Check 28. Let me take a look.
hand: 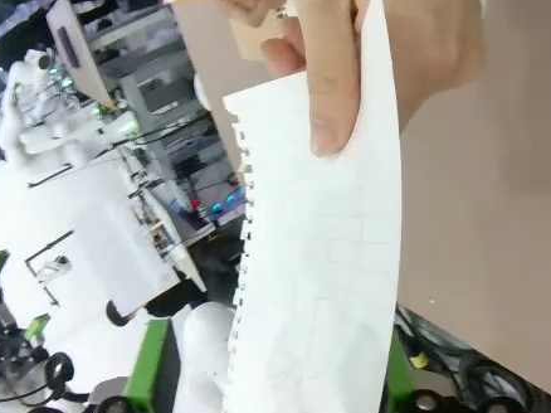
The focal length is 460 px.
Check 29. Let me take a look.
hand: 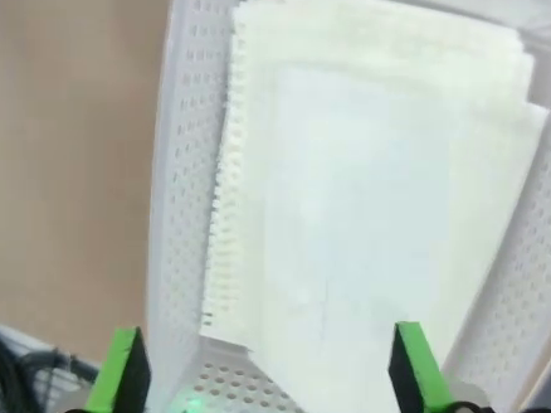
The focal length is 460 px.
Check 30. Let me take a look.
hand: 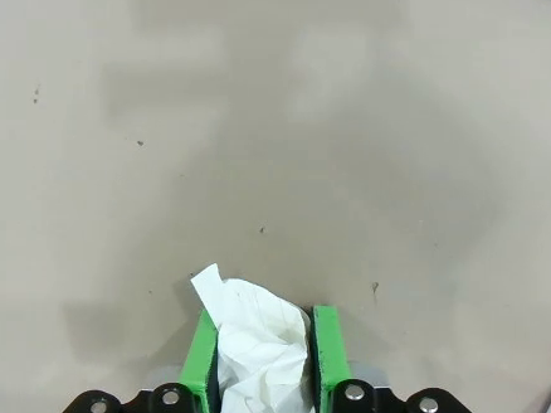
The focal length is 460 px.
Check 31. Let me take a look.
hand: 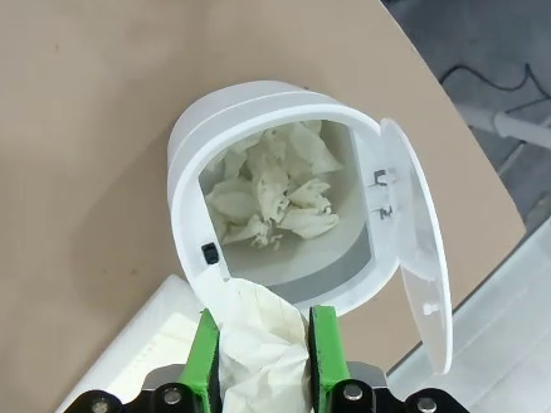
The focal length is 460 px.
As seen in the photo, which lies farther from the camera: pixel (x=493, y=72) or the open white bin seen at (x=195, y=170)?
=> pixel (x=493, y=72)
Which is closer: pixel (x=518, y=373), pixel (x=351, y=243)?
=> pixel (x=351, y=243)
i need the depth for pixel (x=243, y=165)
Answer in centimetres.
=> 34.1
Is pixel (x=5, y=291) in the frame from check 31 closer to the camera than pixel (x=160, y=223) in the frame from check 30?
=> Nope.
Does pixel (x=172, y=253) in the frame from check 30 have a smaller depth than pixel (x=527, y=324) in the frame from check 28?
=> Yep.
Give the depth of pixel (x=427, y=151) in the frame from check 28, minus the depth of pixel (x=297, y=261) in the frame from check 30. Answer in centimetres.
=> 26.2
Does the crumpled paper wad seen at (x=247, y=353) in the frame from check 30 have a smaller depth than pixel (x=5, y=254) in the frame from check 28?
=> Yep.
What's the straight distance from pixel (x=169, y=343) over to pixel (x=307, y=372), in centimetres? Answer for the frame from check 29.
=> 10.8
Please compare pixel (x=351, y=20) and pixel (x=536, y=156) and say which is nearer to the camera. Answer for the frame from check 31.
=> pixel (x=351, y=20)
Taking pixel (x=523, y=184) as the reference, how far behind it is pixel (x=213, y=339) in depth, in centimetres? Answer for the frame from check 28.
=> 48.1
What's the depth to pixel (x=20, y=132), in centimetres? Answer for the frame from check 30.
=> 12.8
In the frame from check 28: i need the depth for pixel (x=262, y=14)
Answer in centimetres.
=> 46.3
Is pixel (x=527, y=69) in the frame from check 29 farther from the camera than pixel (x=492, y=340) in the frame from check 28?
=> Nope.
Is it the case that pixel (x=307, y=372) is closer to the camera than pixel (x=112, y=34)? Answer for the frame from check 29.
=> Nope.
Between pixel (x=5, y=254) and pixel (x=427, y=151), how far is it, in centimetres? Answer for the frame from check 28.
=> 47.4
